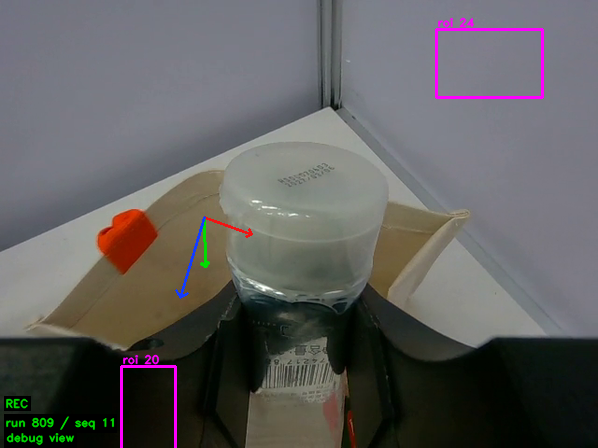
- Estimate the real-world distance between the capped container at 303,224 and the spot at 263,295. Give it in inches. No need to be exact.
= 1
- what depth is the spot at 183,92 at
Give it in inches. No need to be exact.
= 22
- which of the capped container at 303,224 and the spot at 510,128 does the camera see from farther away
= spot at 510,128
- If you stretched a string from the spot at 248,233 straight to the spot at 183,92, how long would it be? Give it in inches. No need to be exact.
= 21
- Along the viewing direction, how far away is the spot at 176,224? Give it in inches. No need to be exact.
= 11
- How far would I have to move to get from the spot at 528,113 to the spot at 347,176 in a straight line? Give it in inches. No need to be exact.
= 14
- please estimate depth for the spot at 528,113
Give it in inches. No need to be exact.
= 14
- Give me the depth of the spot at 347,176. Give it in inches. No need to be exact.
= 4
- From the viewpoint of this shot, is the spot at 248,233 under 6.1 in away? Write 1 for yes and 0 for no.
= 1
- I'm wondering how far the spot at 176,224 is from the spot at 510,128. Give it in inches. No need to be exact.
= 14
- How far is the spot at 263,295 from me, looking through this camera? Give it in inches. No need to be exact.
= 4
